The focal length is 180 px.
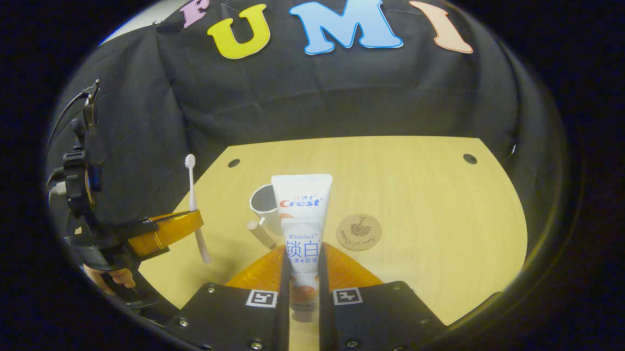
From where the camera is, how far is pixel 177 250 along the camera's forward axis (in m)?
0.33

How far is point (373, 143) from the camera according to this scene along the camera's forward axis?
1.867ft

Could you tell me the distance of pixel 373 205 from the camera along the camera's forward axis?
0.37m

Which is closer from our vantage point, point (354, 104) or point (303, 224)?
point (303, 224)

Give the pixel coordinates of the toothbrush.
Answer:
(193, 190)

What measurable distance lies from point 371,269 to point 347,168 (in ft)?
1.04

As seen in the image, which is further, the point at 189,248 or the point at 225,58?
the point at 225,58

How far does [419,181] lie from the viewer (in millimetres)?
387

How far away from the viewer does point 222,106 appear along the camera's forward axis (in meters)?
0.72

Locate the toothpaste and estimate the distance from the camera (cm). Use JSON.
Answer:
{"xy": [302, 217], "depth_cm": 11.3}

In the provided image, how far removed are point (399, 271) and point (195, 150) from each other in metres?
1.20

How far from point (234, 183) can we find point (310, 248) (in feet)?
1.60

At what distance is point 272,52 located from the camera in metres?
0.51

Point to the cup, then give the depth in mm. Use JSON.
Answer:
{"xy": [265, 203], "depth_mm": 339}

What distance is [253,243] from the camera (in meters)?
0.34

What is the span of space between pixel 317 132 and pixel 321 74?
0.947 feet

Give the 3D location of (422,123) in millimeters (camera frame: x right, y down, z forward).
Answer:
(415, -220, 525)

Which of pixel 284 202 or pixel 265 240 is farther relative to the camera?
pixel 265 240

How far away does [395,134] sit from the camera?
1.981ft

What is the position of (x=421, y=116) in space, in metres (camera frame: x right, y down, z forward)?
(0.404, -0.244, 0.508)
